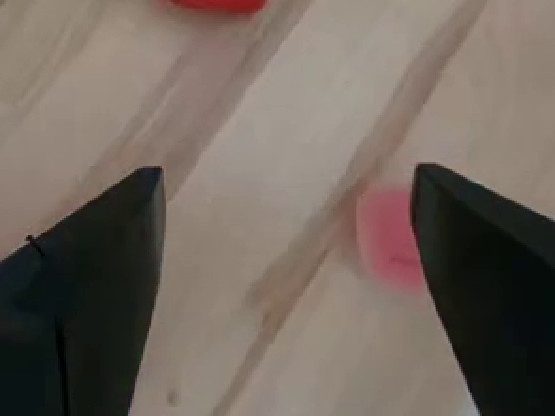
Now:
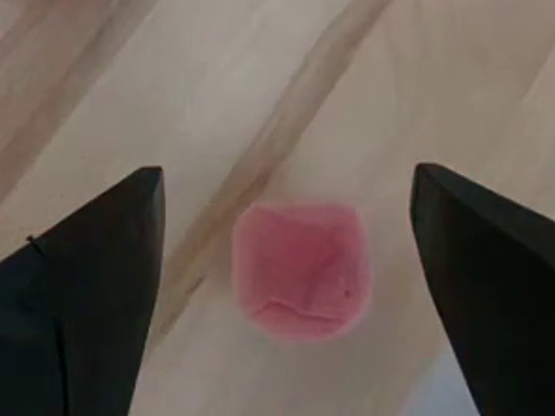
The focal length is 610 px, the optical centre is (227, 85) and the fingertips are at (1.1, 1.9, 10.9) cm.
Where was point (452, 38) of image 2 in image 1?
[524, 55]
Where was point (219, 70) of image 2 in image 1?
[338, 82]
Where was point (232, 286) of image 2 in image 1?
[359, 252]
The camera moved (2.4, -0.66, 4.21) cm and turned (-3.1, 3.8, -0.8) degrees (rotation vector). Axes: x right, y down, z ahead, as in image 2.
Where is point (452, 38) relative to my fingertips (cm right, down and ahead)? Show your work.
Same point in image 1: (524, 55)
Lens distortion: small
With the camera's turn undone = (524, 55) rotated by (3.1, -3.8, 0.8) degrees = (477, 27)
Shift in x = 477 − 452 = 25 px
Pixels from centre = 477 − 227 = 250 px
Depth = (focal length × move right − pixels from centre × move ahead) ÷ shift = (610 × 2.4 − 250 × 4.21) ÷ 25 = (1464 − 1052.5) ÷ 25 = 411.5 ÷ 25 = 16.5 cm
Right of the camera = (x − centre x) × depth ÷ focal length = (452 − 227) × 16.5 ÷ 610 = 6.1 cm
Down from the camera = (y − centre y) × depth ÷ focal length = (38 − 85) × 16.5 ÷ 610 = -1.3 cm
Offset = (right, down, depth) − fingertips = (6.1, -1.3, 16.5) − (1.1, 1.9, 10.9) = (5.0, -3.2, 5.6) cm
Between the fingers? no
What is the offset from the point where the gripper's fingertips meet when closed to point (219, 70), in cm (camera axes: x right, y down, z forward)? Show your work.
Same point in image 1: (338, 82)
Lens distortion: small
With the camera's turn undone = (338, 82) rotated by (3.1, -3.8, 0.8) degrees = (297, 50)
Shift in x = 297 − 219 = 78 px
Pixels from centre = 297 − 227 = 70 px
Depth = (focal length × move right − pixels from centre × move ahead) ÷ shift = (610 × 2.4 − 70 × 4.21) ÷ 78 = (1464 − 294.7) ÷ 78 = 1169.3 ÷ 78 = 15.0 cm
Right of the camera = (x − centre x) × depth ÷ focal length = (219 − 227) × 15.0 ÷ 610 = -0.2 cm
Down from the camera = (y − centre y) × depth ÷ focal length = (70 − 85) × 15.0 ÷ 610 = -0.4 cm
Offset = (right, down, depth) − fingertips = (-0.2, -0.4, 15.0) − (1.1, 1.9, 10.9) = (-1.3, -2.3, 4.1) cm
Between the fingers? no
